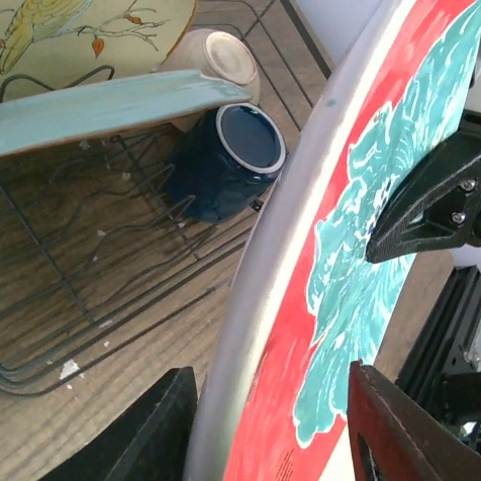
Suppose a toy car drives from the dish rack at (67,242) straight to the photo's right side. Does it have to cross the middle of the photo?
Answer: yes
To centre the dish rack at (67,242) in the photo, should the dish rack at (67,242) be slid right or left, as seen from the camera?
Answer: right
